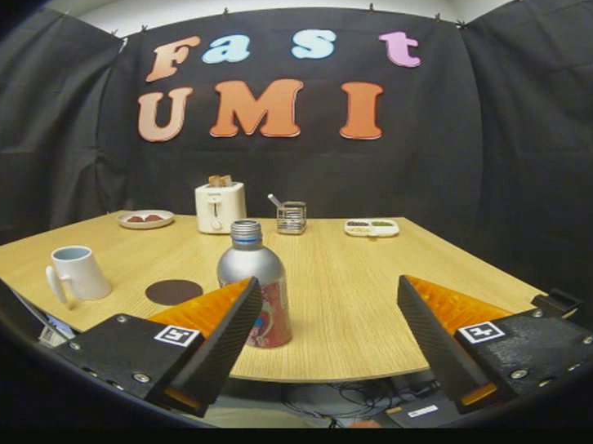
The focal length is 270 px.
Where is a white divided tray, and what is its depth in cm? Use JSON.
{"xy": [371, 228], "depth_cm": 74.9}
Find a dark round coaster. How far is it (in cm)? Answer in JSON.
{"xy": [173, 291], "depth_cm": 35.6}
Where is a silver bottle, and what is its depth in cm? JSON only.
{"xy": [250, 260], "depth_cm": 20.2}
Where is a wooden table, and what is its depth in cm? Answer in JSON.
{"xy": [362, 308], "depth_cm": 34.0}
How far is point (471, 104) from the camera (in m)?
0.94
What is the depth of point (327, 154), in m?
1.00
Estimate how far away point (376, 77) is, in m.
0.97
